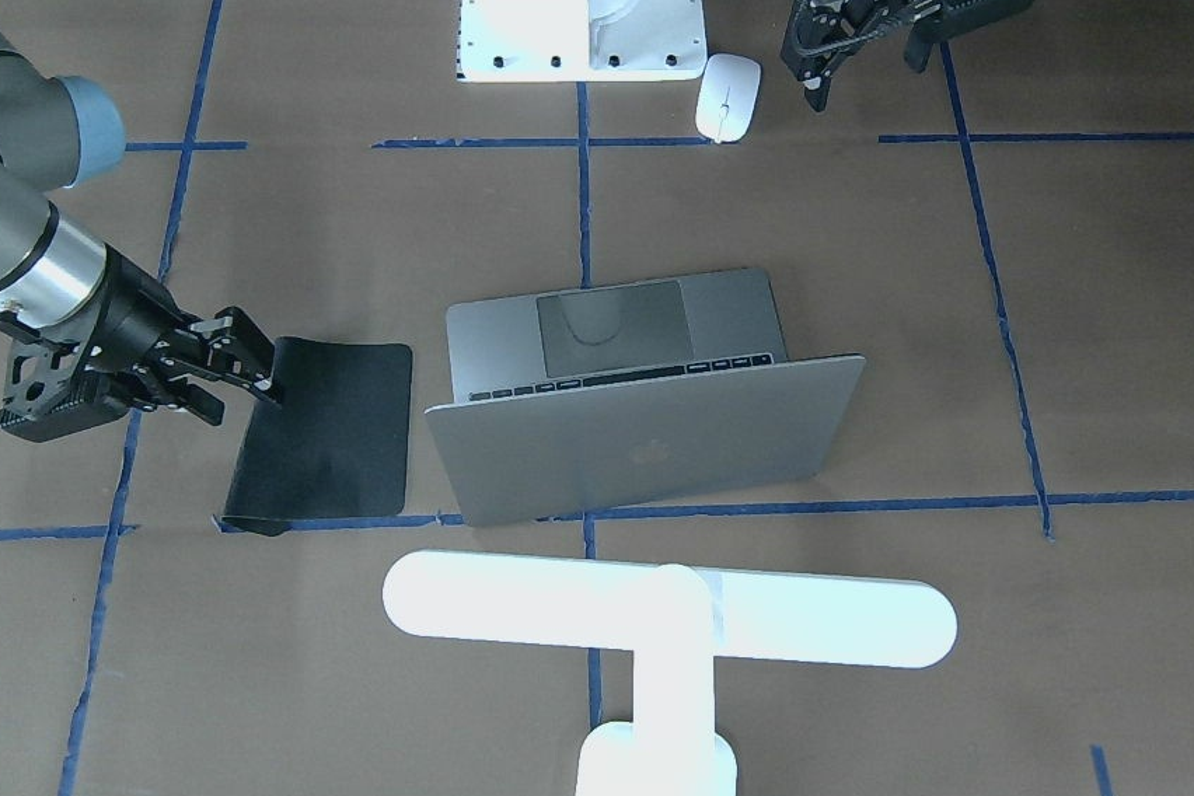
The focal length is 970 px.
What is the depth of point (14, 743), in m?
0.74
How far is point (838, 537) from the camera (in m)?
0.84
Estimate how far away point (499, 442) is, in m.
0.69
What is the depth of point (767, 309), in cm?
92.0
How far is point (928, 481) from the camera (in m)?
0.86
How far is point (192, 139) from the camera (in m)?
0.98
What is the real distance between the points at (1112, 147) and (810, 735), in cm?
69.0
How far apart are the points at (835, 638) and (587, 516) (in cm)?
40.1
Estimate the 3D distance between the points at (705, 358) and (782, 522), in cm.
16.6
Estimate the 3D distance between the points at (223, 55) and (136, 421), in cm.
41.6
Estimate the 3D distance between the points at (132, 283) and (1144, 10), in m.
1.09
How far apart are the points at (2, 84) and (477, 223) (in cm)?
39.7
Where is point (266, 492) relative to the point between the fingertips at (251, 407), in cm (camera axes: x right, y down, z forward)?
0.4, 7.2, 2.1
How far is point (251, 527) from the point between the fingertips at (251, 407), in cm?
10.4
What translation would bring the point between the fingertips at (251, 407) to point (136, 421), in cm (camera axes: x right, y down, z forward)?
-12.5, 1.3, 5.7
